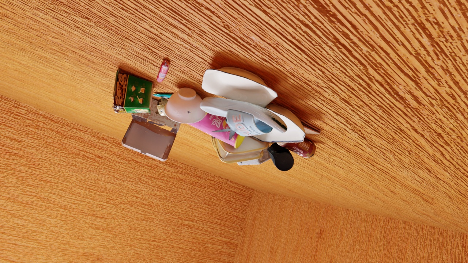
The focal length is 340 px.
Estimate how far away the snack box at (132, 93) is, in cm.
100.2
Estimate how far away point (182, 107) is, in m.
0.905
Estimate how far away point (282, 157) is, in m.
1.091
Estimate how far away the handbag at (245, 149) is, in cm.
107.4
